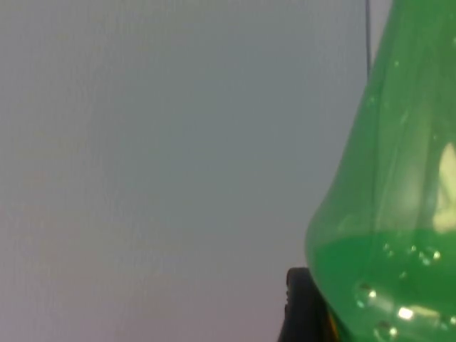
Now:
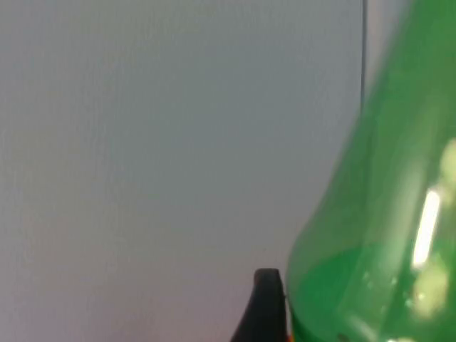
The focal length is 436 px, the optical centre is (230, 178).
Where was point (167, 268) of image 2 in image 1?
out of view
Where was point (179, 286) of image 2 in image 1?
out of view
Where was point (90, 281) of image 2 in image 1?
out of view
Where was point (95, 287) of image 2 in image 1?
out of view
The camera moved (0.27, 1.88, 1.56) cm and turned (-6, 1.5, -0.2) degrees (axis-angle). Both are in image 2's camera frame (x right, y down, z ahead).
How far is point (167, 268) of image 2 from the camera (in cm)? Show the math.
In image 1: out of view, so can't triangulate
Depth by eye: about 22.2 cm
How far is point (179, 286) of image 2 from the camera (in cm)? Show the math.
In image 1: out of view, so can't triangulate
Depth by eye: about 22.9 cm
